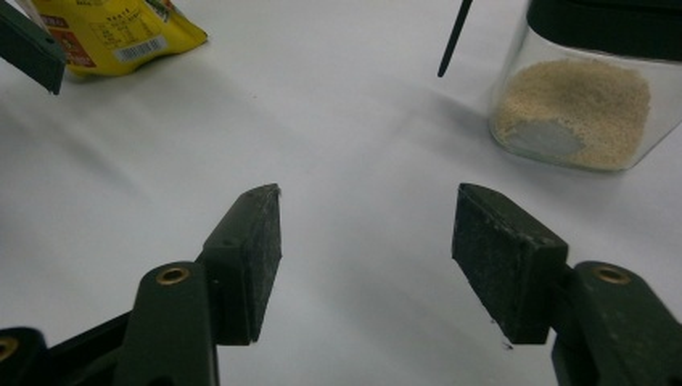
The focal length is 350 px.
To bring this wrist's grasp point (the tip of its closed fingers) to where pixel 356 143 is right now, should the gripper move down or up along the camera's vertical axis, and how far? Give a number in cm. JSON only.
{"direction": "up", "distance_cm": 3.4}

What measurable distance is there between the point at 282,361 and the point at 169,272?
9.2 centimetres

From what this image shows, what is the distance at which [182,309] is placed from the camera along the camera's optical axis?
2.22 inches

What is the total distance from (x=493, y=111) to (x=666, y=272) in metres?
0.101

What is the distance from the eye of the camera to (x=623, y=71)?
0.422 ft

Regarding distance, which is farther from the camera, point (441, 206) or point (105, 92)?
point (105, 92)

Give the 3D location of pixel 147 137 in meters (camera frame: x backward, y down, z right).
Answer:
(-0.216, -0.034, -0.120)

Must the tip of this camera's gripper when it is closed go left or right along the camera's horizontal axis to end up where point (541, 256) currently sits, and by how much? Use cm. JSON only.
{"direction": "right", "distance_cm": 3.1}

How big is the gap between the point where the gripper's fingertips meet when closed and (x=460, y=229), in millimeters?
29

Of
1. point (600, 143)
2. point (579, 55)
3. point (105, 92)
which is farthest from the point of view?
point (105, 92)

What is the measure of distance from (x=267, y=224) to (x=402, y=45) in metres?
0.199

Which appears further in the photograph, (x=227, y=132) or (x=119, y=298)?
(x=227, y=132)

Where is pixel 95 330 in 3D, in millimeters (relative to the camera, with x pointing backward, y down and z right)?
(-62, 25, -44)

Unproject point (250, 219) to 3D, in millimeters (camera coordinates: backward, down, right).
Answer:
(-79, 6, -20)

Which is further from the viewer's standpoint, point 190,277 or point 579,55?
point 579,55

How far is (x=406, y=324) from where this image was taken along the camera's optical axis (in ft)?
0.472

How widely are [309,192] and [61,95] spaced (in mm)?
203

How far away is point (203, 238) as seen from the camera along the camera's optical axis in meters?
0.175

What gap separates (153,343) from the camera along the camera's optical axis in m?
0.050

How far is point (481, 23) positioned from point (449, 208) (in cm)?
15.7

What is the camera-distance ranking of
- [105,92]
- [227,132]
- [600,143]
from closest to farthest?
1. [600,143]
2. [227,132]
3. [105,92]

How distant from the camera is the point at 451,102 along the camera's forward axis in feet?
0.684

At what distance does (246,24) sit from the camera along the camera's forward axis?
10.77 inches

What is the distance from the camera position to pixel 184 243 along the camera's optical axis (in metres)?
0.174

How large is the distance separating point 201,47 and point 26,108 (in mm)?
127

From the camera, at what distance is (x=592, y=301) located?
0.197 feet

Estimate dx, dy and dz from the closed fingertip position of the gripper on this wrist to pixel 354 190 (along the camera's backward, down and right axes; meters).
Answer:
(-0.069, -0.008, -0.002)
